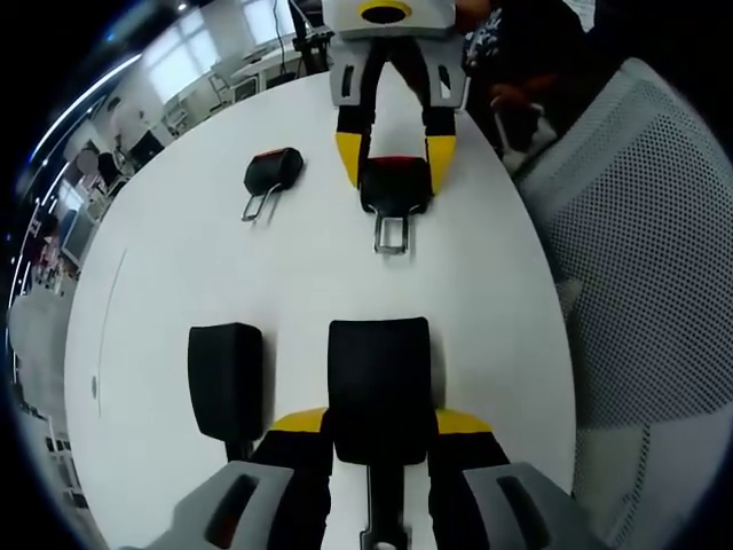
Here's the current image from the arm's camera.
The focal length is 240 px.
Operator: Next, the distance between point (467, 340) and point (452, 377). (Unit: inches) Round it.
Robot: around 1 in
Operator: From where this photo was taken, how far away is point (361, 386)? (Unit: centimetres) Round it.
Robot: around 10 cm
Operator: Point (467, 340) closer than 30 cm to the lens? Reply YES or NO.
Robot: YES
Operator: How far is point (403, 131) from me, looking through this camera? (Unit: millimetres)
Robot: around 210 mm
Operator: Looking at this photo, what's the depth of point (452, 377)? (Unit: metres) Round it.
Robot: around 0.12 m
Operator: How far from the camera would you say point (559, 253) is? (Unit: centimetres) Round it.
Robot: around 16 cm
